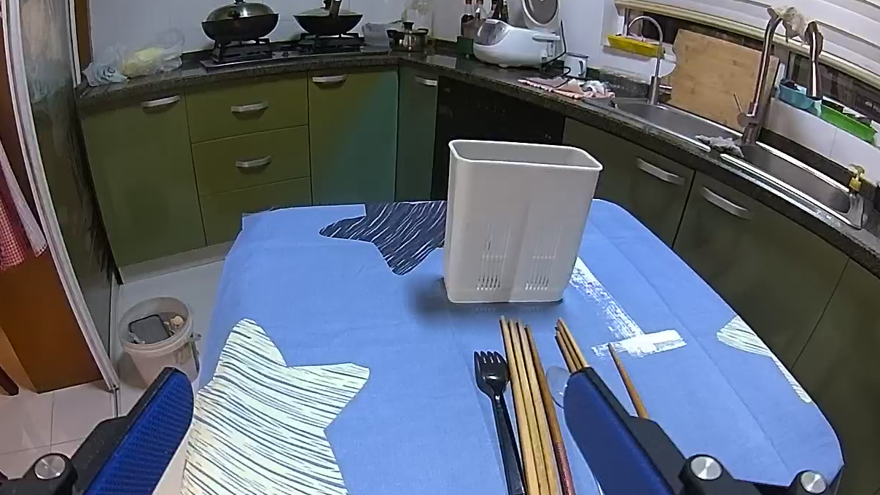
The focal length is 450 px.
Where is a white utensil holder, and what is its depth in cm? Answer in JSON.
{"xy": [520, 200], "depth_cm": 39.8}
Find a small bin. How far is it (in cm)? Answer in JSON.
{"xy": [180, 348], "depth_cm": 117.7}
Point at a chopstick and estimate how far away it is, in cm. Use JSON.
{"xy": [548, 404], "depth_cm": 33.8}
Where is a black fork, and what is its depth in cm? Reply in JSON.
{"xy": [491, 371], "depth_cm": 37.1}
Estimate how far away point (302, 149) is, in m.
1.767
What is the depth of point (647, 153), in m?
0.888
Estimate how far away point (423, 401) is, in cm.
35.0
